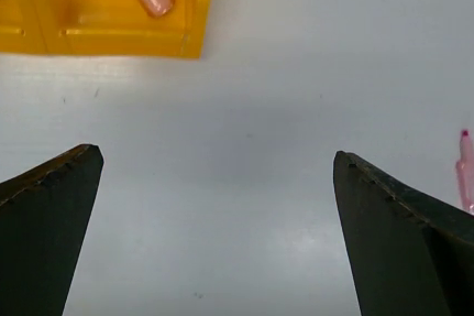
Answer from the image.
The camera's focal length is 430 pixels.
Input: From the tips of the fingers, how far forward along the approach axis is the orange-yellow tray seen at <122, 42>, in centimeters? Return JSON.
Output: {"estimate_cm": 17.2}
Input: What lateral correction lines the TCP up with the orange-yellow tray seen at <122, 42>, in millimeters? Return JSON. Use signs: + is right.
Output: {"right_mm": -81}
